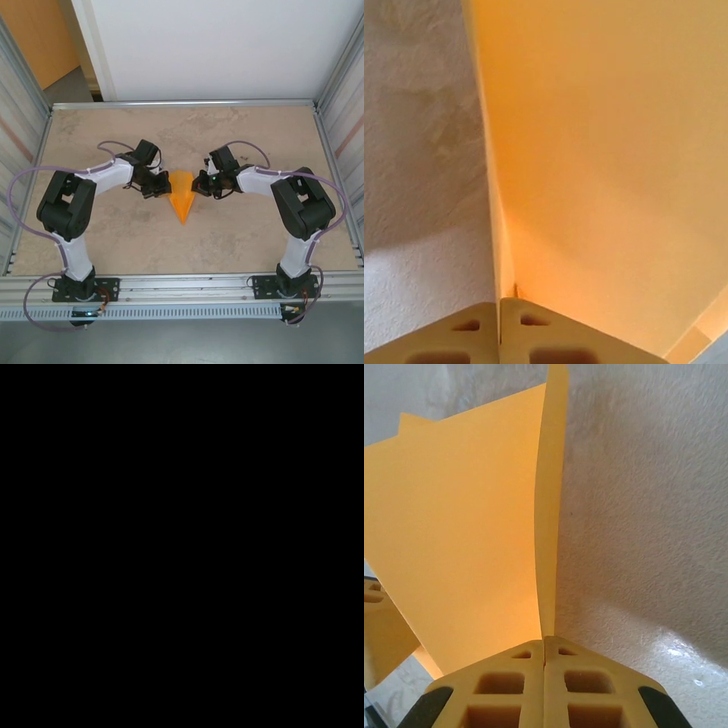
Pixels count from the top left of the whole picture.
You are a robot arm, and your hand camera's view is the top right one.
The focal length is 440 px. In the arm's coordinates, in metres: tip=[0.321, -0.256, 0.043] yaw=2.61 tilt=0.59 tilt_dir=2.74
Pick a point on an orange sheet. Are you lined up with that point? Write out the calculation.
Orange sheet: at (657, 105)
Going straight down, the gripper lands at: (441, 258)
Gap right in the image ≈ 0.035 m
Gap up in the image ≈ 0.043 m
Image right, in the arm's axes = (cos(yaw), sin(yaw)) = (cos(2.61), sin(2.61)) = (-0.862, 0.507)
Image up, in the arm's axes = (-sin(yaw), cos(yaw)) = (-0.507, -0.862)
Move = gap right × image right + gap up × image up = 0.035 × (-0.862, 0.507) + 0.043 × (-0.507, -0.862) = (-0.052, -0.019) m
Target = tip + move = (0.321, -0.256) + (-0.052, -0.019) = (0.269, -0.275) m
Distance to move = √((-0.052)² + (-0.019)²) = 0.055 m
Lined up (within 0.02 m)? 0.055 ≥ 0.02, so no
